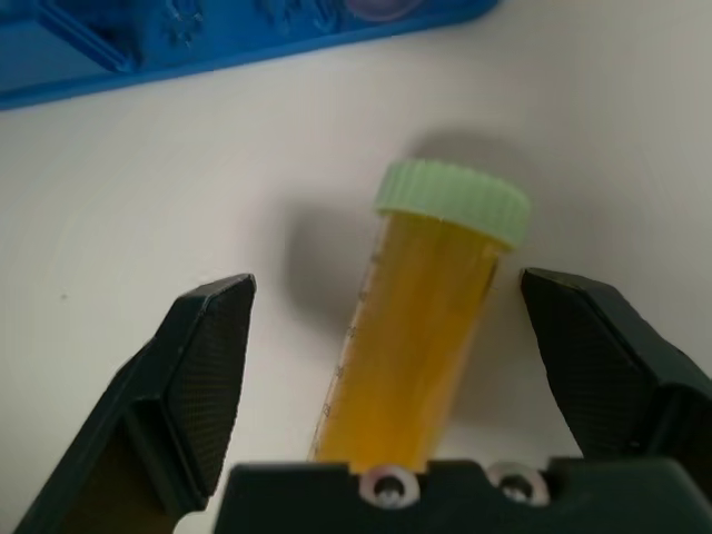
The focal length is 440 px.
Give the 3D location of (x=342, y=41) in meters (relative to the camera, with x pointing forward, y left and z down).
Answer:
(0.119, 0.002, -0.062)

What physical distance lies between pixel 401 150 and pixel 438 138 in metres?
0.010

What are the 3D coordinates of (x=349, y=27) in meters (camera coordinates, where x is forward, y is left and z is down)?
(0.115, 0.000, -0.063)

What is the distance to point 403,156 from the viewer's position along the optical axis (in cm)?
11.7

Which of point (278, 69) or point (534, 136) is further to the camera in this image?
point (278, 69)

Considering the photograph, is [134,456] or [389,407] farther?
[389,407]

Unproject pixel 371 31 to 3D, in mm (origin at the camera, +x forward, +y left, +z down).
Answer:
(116, -5, -62)

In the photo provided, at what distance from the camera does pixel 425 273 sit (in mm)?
90

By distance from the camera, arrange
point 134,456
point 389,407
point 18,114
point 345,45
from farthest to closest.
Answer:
point 18,114, point 345,45, point 389,407, point 134,456

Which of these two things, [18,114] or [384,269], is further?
[18,114]

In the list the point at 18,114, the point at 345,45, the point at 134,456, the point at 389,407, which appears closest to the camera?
the point at 134,456

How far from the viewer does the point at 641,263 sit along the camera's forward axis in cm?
9.7

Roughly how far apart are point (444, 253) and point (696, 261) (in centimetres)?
5.7

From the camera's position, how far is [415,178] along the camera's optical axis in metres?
0.092

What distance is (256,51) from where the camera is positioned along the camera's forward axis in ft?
0.409

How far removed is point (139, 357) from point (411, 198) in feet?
0.192

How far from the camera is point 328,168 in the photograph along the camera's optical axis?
0.123 meters

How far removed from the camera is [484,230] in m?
0.087

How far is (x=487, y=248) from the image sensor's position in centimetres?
9.0

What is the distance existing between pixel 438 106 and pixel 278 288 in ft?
0.213

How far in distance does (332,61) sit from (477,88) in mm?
41

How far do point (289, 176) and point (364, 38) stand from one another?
43mm

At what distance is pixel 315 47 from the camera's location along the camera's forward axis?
0.121 meters
